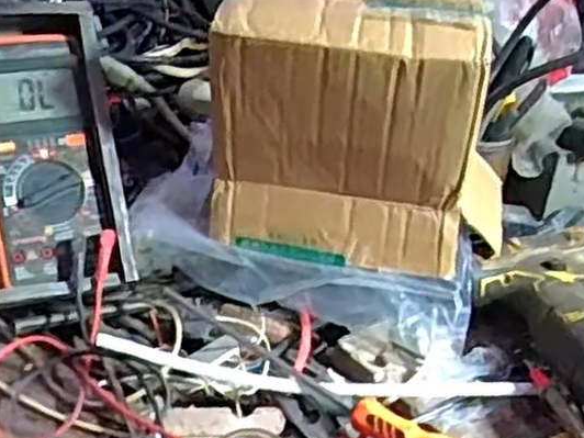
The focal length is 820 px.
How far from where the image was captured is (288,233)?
1.890 ft

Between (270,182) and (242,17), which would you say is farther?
(270,182)

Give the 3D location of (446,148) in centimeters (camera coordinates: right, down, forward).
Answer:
(9.9, -4.5, 52.7)

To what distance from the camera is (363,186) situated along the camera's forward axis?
55.6 centimetres

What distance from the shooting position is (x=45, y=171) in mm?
567

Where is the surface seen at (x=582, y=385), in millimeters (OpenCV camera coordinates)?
(171, 98, 483)

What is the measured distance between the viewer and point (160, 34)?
2.929ft

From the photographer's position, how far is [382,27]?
0.511m

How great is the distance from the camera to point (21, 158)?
564mm

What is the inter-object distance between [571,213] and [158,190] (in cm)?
38.4

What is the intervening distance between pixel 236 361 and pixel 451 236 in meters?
0.168

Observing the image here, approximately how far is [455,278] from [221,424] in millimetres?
190

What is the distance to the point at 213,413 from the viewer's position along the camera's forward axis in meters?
0.510

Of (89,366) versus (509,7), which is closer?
(89,366)

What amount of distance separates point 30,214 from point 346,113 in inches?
8.86

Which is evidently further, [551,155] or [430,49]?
[551,155]

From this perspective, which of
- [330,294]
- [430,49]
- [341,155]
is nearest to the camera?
[430,49]

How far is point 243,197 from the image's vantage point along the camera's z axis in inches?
22.69

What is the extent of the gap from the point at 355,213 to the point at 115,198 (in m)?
0.166

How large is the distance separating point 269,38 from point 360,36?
0.184 feet

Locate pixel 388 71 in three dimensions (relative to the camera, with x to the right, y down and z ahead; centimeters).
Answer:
(5.8, -8.9, 49.8)

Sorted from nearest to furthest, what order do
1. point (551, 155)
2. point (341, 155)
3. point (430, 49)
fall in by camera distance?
1. point (430, 49)
2. point (341, 155)
3. point (551, 155)

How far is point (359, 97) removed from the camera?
0.512 metres
